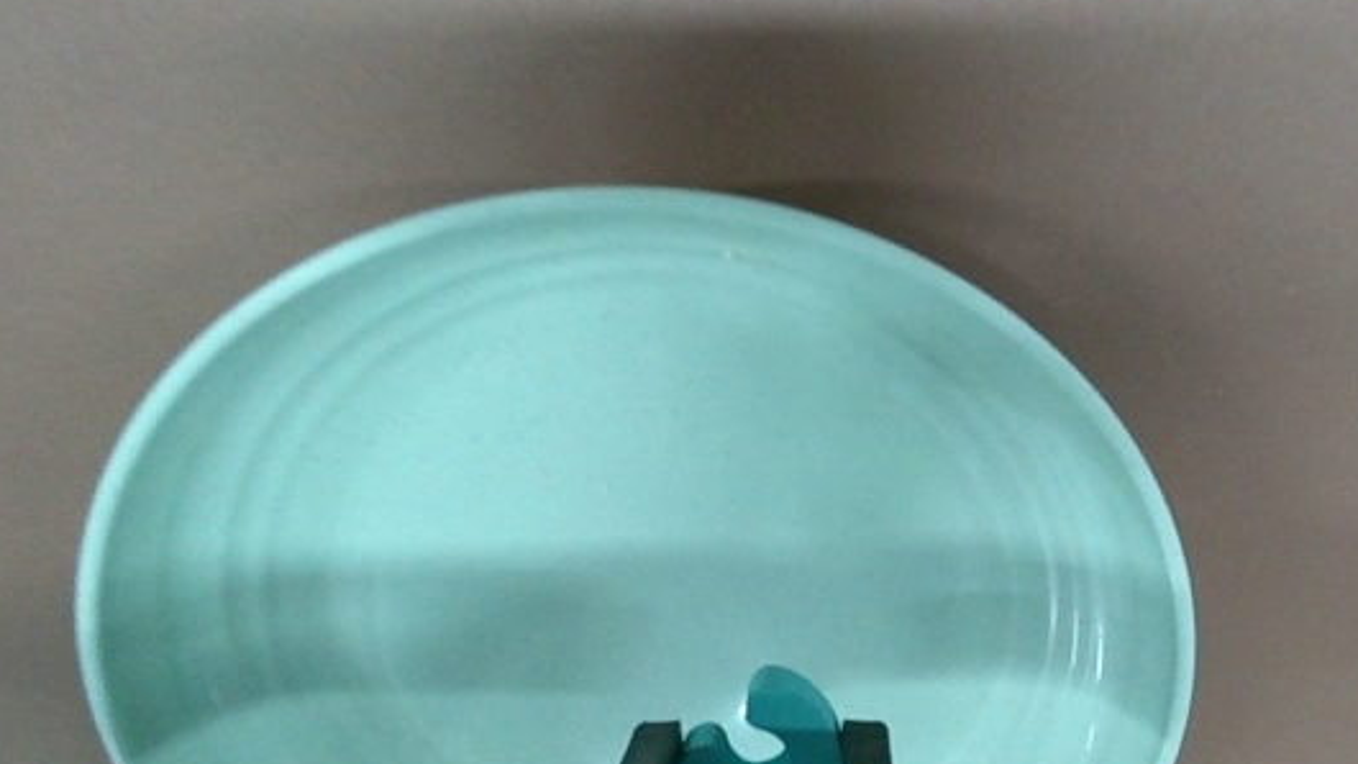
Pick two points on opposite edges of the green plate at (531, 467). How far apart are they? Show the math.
Real span ≈ 17.7 cm
Opposite edges: (80, 568), (1168, 517)
Span in the image = sqrt((1168 - 80)^2 + (568 - 517)^2) = 1089 px
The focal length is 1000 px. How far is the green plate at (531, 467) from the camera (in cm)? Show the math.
Depth = focal length * real span / span in the image = 1000 * 17.7 / 1089 = 16.3 cm
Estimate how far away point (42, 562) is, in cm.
19.1
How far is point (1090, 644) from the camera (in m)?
0.193
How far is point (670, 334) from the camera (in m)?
0.170
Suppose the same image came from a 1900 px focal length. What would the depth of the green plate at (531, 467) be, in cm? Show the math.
Depth = focal length * real span / span in the image = 1900 * 17.7 / 1089 = 30.9 cm
